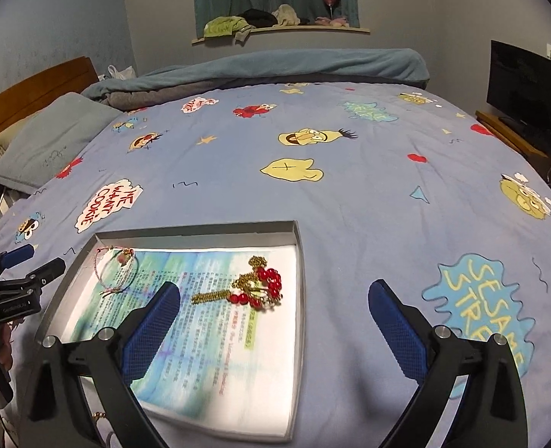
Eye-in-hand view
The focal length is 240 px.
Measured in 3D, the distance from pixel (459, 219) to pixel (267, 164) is 30.9 cm.
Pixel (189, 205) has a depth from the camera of 33.2 cm.
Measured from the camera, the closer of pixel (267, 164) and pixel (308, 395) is pixel (308, 395).
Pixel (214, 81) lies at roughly 91.0 cm from the camera.
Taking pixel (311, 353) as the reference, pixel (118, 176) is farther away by 28.6 cm.
